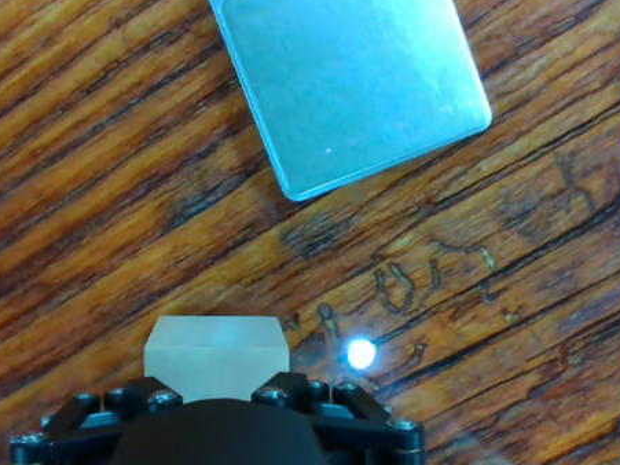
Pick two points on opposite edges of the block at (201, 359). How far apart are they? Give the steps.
True size ≈ 5.4 cm
Opposite edges: (145, 359), (289, 359)
Size in the image = 289 − 145 = 144 px
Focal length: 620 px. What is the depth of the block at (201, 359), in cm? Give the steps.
Distance = focal length × true size / size in the image = 620 × 5.4 / 144 = 23.2 cm
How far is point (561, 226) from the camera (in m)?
0.314
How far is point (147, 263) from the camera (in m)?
0.320
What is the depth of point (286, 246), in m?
0.318
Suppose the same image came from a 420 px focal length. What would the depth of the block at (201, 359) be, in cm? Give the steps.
Distance = focal length × true size / size in the image = 420 × 5.4 / 144 = 15.8 cm
